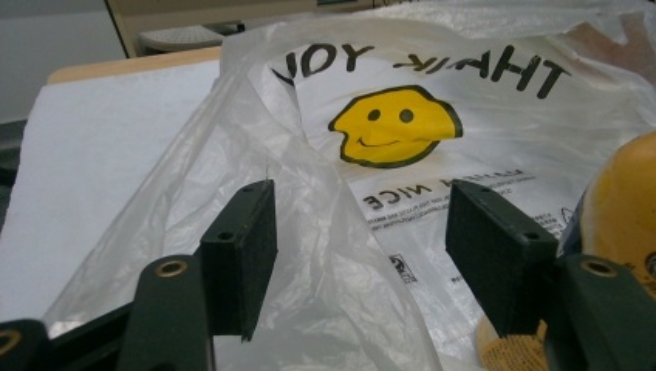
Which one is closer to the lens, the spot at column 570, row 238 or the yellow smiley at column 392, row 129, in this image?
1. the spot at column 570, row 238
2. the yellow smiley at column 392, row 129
1
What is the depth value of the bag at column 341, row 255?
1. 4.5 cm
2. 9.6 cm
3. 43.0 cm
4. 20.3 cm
4
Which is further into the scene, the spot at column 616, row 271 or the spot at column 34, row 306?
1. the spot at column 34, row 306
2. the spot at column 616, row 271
1
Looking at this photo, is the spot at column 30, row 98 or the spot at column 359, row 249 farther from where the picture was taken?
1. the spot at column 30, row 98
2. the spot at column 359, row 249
1
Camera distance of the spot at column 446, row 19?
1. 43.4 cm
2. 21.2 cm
2
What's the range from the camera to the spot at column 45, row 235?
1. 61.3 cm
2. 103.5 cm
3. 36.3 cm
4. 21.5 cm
4
